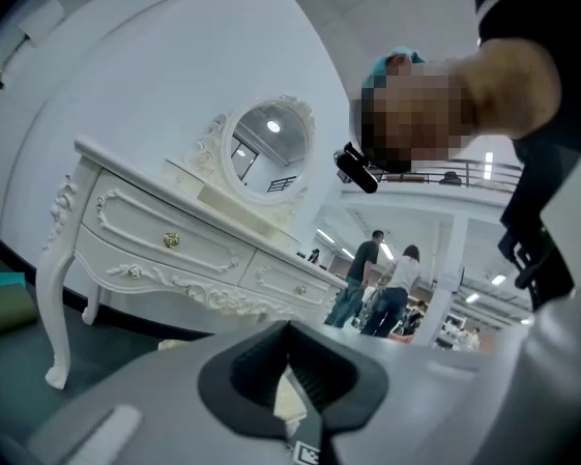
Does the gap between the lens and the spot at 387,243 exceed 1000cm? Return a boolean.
False
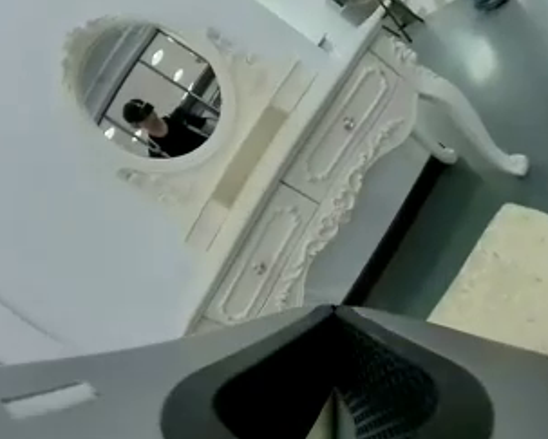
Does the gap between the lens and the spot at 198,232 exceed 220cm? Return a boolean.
False
